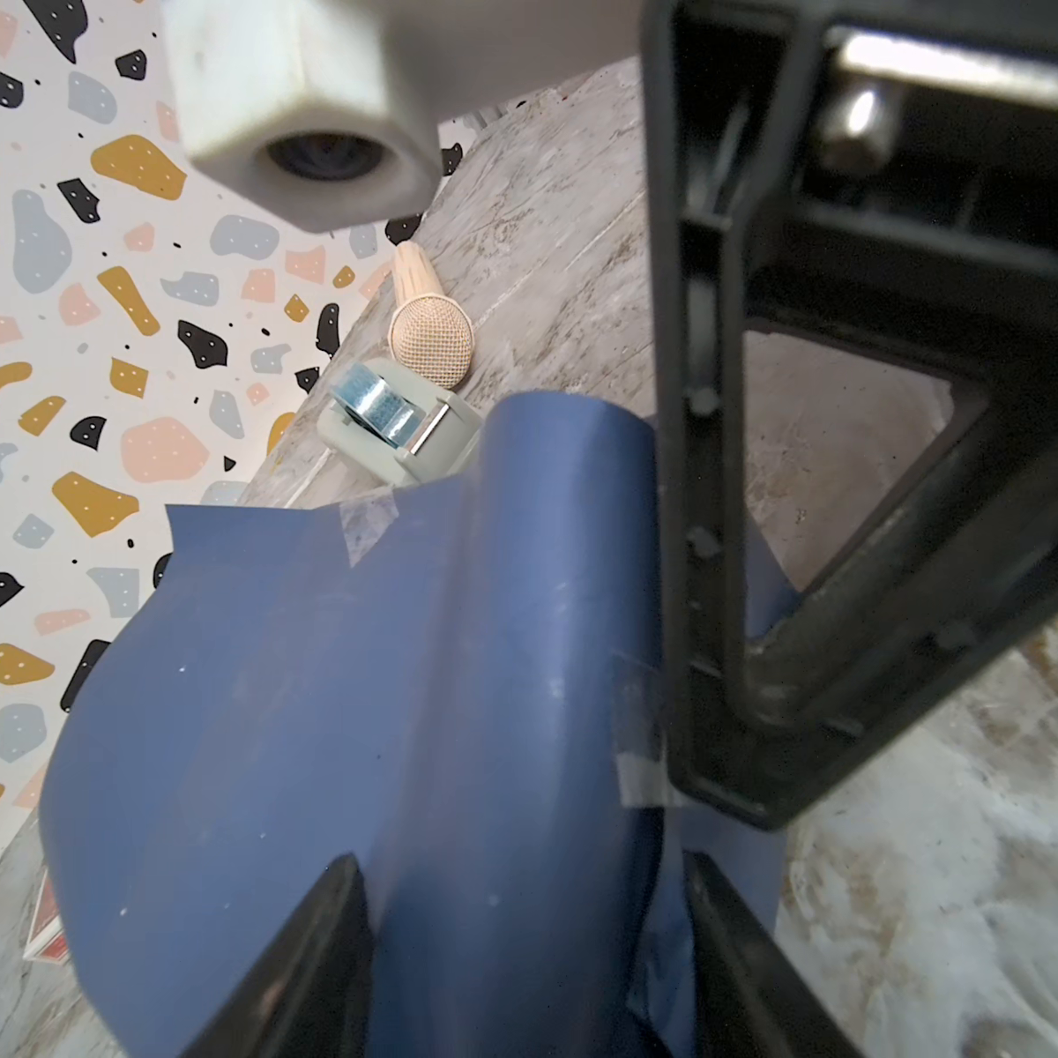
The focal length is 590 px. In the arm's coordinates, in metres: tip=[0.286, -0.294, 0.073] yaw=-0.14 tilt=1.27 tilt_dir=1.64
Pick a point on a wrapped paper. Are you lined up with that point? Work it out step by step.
Wrapped paper: at (336, 715)
Spot straight below the gripper: (523, 902)
Offset right in the picture: about -0.042 m
Offset up in the picture: about 0.039 m
Picture right, in the arm's axes = (cos(yaw), sin(yaw)) = (cos(-0.14), sin(-0.14)) = (0.990, -0.140)
Picture up, in the arm's axes = (-sin(yaw), cos(yaw)) = (0.140, 0.990)
Move = offset right * picture right + offset up * picture up = -0.042 * (0.990, -0.140) + 0.039 * (0.140, 0.990) = (-0.036, 0.044) m
Target = tip + move = (0.286, -0.294) + (-0.036, 0.044) = (0.250, -0.250) m
Length of the move = sqrt((-0.036)^2 + 0.044^2) = 0.057 m
Lined up (within 0.02 m)? 0.057 >= 0.02, so no
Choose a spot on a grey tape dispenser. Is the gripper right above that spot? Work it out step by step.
Grey tape dispenser: at (400, 426)
Spot straight below the gripper: (523, 902)
Offset right in the picture: about -0.083 m
Offset up in the picture: about 0.208 m
Picture right, in the arm's axes = (cos(yaw), sin(yaw)) = (cos(-0.14), sin(-0.14)) = (0.990, -0.140)
Picture up, in the arm's axes = (-sin(yaw), cos(yaw)) = (0.140, 0.990)
Move = offset right * picture right + offset up * picture up = -0.083 * (0.990, -0.140) + 0.208 * (0.140, 0.990) = (-0.053, 0.218) m
Target = tip + move = (0.286, -0.294) + (-0.053, 0.218) = (0.233, -0.076) m
Length of the move = sqrt((-0.053)^2 + 0.218^2) = 0.224 m
Lined up (within 0.02 m)? 0.224 >= 0.02, so no
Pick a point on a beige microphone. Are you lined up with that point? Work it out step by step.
Beige microphone: at (431, 338)
Spot straight below the gripper: (523, 902)
Offset right in the picture: about -0.074 m
Offset up in the picture: about 0.279 m
Picture right, in the arm's axes = (cos(yaw), sin(yaw)) = (cos(-0.14), sin(-0.14)) = (0.990, -0.140)
Picture up, in the arm's axes = (-sin(yaw), cos(yaw)) = (0.140, 0.990)
Move = offset right * picture right + offset up * picture up = -0.074 * (0.990, -0.140) + 0.279 * (0.140, 0.990) = (-0.034, 0.287) m
Target = tip + move = (0.286, -0.294) + (-0.034, 0.287) = (0.252, -0.007) m
Length of the move = sqrt((-0.034)^2 + 0.287^2) = 0.289 m
Lined up (within 0.02 m)? 0.289 >= 0.02, so no
